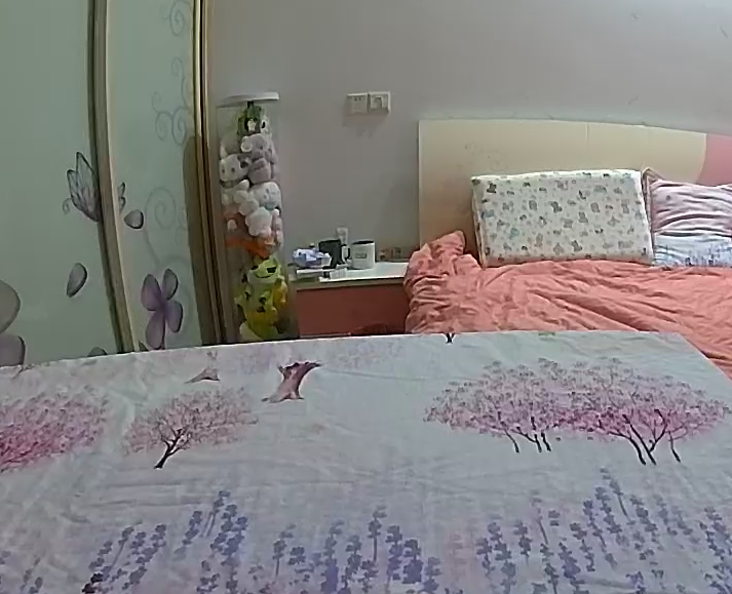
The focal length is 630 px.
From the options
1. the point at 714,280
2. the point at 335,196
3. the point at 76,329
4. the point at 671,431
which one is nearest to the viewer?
the point at 671,431

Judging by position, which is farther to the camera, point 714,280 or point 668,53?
point 668,53

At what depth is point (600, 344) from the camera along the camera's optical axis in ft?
2.063

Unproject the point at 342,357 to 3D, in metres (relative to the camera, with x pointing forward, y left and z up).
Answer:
(0.641, 0.024, -0.061)

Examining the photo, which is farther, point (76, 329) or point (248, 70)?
point (248, 70)

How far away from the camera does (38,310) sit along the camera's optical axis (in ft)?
4.487

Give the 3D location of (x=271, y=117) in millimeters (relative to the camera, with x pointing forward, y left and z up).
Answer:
(2432, 392, 719)

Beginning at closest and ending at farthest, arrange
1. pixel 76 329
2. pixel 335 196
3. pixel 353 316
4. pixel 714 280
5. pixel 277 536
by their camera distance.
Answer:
1. pixel 277 536
2. pixel 76 329
3. pixel 714 280
4. pixel 353 316
5. pixel 335 196

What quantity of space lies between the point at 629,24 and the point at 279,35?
1357 millimetres

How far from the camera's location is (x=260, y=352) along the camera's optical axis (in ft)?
2.230

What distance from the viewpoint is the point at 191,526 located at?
0.363 m

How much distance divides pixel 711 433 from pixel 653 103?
2.251 meters

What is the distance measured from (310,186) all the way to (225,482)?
7.065 ft

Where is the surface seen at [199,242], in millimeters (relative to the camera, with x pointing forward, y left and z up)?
(2438, 657, 233)

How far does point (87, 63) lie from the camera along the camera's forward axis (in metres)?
1.561

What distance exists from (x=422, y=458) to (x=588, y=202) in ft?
6.498

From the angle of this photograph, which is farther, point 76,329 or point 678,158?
point 678,158

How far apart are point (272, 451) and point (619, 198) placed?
2.060 metres

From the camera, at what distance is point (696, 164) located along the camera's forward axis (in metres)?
2.256

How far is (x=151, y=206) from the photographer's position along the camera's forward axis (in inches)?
78.59

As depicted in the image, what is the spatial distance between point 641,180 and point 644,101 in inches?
14.48

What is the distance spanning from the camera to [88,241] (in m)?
1.622

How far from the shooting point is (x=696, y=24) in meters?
2.194
